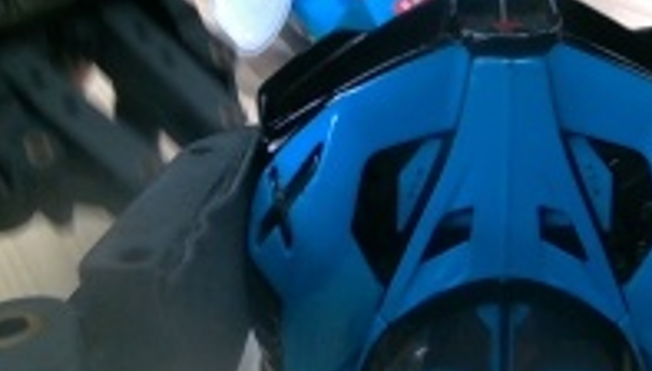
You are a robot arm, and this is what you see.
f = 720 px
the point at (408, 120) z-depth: 7.4 cm
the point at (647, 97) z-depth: 7.2 cm
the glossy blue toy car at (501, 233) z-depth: 7.2 cm
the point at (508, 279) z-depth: 7.1 cm
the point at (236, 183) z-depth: 7.9 cm
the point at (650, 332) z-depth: 7.1 cm
